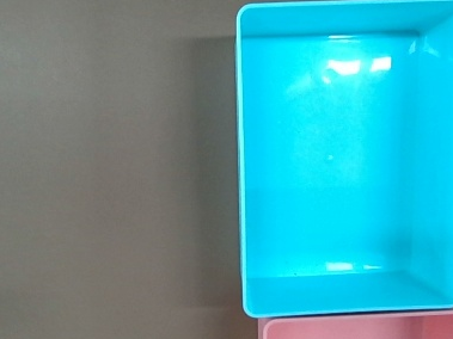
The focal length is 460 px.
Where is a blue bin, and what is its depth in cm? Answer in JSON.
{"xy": [359, 90], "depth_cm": 55.5}
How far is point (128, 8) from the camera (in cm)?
53.6
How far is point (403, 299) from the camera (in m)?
0.516
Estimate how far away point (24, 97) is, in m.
0.551
